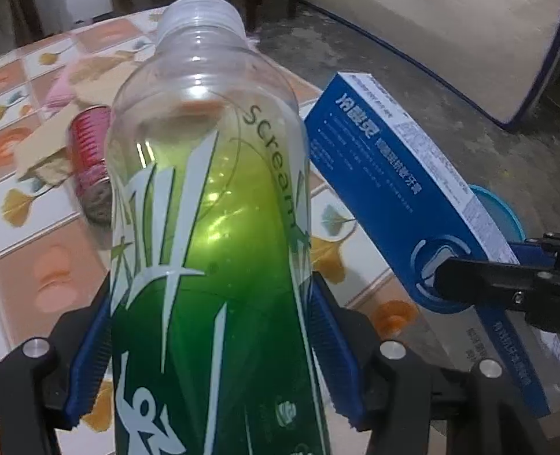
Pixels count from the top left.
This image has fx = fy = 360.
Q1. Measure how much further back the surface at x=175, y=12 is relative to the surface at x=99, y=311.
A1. 5.5 cm.

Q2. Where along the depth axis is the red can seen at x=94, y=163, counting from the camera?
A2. 23.2 cm.

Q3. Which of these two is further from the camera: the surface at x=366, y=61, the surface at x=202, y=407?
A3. The surface at x=366, y=61.

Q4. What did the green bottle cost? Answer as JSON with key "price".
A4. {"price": "can't tell from the photo"}

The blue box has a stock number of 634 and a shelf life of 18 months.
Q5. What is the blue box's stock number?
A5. The blue box's stock number is 634.

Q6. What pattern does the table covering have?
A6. It has a checked pattern of squares with floral designs.

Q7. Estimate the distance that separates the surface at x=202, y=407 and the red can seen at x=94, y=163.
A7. 21.6 cm.

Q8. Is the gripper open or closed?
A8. The gripper is open, with its fingers on either side of the green bottle.

